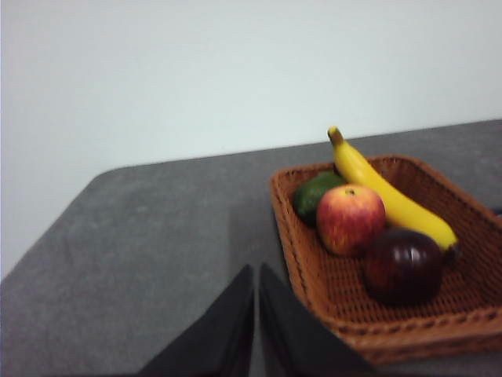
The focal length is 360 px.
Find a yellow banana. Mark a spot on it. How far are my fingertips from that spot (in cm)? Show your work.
Where the fingertips would meet: pixel (259, 274), depth ≈ 12.3 cm
Yellow banana: pixel (405, 212), depth ≈ 36.7 cm
Forward = object depth − fingertip depth = 36.7 − 12.3 = 24.4 cm
Right of the fingertips ≈ 15.1 cm
Down from the fingertips ≈ -0.6 cm
Distance = √(forward² + right² + down²) = √(24.4² + 15.1² + (-0.6)²) = 28.7 cm
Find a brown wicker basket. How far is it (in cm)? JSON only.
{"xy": [460, 321], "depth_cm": 22.1}
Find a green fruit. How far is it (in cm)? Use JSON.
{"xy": [311, 192], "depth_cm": 41.4}
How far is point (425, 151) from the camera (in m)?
0.648
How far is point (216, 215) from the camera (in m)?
0.508
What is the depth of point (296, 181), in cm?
46.8
